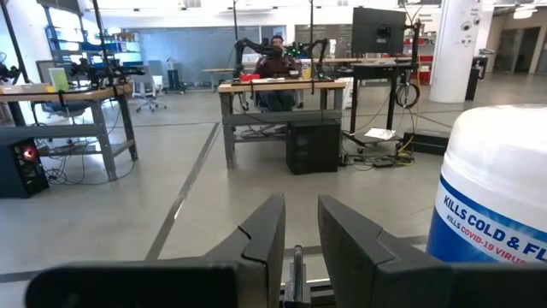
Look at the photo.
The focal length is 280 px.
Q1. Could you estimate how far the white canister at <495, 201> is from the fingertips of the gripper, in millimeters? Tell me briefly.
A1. From the fingertips, the distance to the white canister at <495, 201> comes to 88 millimeters.

